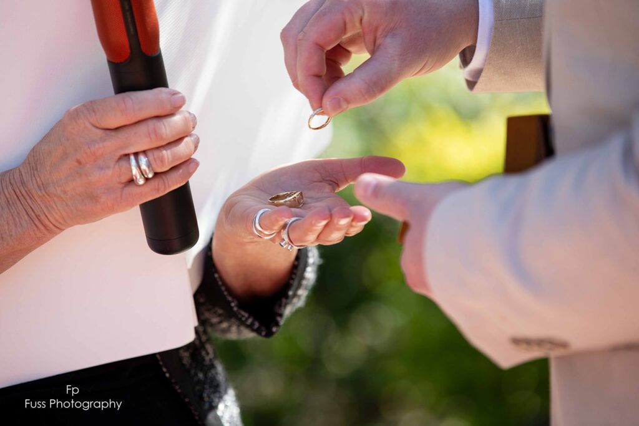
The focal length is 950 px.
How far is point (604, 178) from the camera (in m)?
0.619
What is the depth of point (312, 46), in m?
0.879
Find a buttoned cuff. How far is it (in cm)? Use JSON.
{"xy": [470, 282], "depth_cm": 65.5}
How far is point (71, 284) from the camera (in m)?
0.886
